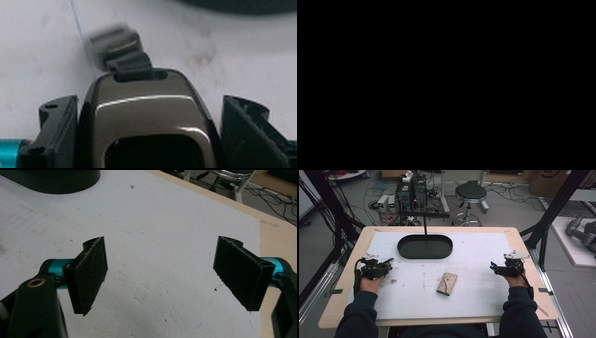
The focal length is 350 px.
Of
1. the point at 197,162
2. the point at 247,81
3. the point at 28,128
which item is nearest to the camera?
the point at 197,162

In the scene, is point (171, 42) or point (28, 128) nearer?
point (28, 128)

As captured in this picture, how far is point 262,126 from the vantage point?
0.291 feet

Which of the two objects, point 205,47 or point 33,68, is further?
point 205,47

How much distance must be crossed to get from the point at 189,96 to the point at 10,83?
3.48 inches

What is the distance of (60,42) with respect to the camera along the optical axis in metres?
0.172

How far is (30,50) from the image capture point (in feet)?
0.546

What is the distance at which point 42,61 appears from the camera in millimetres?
163

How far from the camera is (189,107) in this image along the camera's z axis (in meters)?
0.102

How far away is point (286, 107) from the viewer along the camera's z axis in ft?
0.540

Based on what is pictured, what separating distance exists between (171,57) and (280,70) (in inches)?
2.09

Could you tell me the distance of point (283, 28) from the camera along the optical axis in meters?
0.195

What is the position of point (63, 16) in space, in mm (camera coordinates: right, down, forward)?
(-44, -34, 182)

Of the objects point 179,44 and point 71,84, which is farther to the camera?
point 179,44

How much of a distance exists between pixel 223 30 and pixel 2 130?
120mm

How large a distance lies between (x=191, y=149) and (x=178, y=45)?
3.64 inches

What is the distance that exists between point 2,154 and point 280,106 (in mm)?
127

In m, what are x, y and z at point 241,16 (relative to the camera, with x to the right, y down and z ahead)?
(0.049, -0.035, 0.195)

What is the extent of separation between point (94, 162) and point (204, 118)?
33 millimetres

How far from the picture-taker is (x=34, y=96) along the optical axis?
0.151 meters

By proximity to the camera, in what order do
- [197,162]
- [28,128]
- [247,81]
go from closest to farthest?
[197,162] → [28,128] → [247,81]

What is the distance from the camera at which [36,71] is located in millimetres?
160

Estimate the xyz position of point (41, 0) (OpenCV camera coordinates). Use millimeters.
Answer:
(-57, -44, 187)
